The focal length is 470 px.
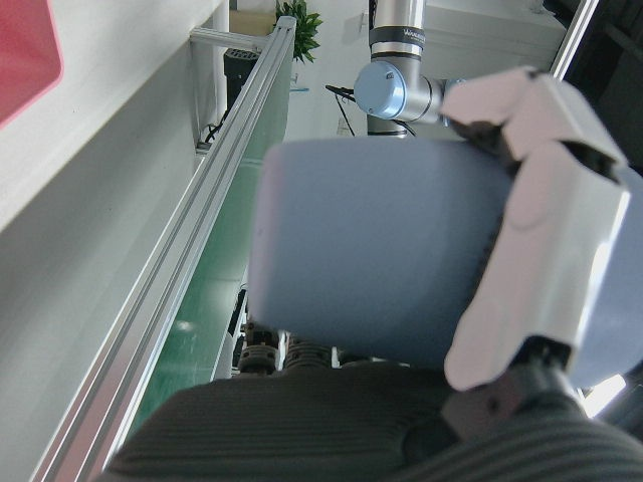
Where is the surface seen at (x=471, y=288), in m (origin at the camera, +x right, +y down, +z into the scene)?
(0.034, 0.010, 0.106)

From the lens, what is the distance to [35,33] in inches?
13.99

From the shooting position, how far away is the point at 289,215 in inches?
4.22

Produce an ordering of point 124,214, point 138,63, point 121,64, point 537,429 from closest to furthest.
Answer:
point 537,429 → point 121,64 → point 138,63 → point 124,214

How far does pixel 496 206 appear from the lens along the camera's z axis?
4.17 inches

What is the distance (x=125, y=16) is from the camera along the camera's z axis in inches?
26.74

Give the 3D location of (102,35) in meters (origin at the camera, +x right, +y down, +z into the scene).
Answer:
(-0.298, -0.283, 0.629)

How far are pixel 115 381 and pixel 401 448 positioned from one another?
391mm

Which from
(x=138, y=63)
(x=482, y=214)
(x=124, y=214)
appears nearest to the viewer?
(x=482, y=214)

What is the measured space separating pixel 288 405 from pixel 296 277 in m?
0.03

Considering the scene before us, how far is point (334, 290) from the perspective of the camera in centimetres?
10.7

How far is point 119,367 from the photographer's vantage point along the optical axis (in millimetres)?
414

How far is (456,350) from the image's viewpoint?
0.267ft

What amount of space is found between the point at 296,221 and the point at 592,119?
6.2cm

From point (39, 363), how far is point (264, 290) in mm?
698

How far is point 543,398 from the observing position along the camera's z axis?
0.213 ft

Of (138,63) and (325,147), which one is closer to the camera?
(325,147)

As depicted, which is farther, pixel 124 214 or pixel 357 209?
pixel 124 214

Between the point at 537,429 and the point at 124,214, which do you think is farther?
the point at 124,214

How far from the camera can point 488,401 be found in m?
0.07

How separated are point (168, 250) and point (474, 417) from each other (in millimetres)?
505

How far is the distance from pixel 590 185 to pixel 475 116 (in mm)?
38

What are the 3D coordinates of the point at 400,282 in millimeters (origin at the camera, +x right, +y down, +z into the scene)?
(17, 9, 105)
